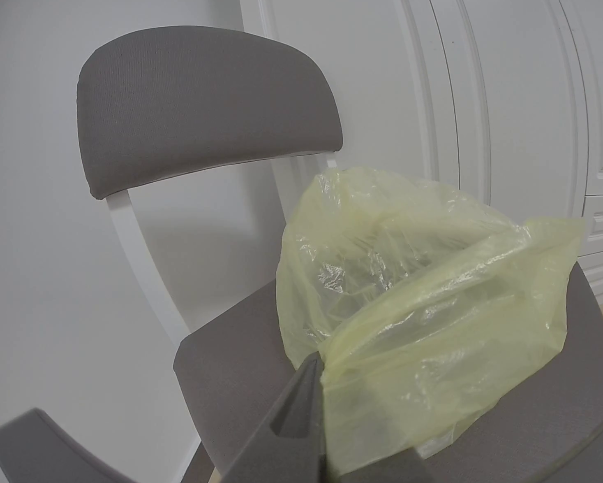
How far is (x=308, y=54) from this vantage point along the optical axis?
1.139 ft

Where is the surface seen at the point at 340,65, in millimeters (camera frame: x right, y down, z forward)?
(67, -347, 341)

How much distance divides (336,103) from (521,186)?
1.461ft

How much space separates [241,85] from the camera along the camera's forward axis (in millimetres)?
234

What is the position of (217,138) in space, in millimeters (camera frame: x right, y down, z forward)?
(-96, -114, 220)

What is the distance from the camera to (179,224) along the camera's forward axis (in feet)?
1.628

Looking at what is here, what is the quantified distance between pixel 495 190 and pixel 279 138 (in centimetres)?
45.2

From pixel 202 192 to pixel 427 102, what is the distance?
562mm

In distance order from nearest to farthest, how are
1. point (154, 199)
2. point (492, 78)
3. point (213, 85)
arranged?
point (213, 85), point (492, 78), point (154, 199)

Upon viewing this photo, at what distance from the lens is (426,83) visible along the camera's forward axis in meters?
0.308

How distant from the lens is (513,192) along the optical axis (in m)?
0.325

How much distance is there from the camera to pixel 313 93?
0.317 meters

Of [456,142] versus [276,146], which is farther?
[456,142]

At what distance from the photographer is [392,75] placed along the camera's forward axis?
12.71 inches

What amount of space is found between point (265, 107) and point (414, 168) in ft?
0.999

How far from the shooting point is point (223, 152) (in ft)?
0.750

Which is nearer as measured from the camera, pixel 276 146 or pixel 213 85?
pixel 213 85

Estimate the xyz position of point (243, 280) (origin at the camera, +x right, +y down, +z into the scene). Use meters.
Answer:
(-0.183, 0.119, 0.652)

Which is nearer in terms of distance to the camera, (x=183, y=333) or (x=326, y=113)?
(x=183, y=333)

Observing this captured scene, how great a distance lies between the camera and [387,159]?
0.391 m

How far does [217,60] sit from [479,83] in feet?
1.519

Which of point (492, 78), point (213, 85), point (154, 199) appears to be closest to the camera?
point (213, 85)

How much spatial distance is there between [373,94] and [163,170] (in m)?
0.381
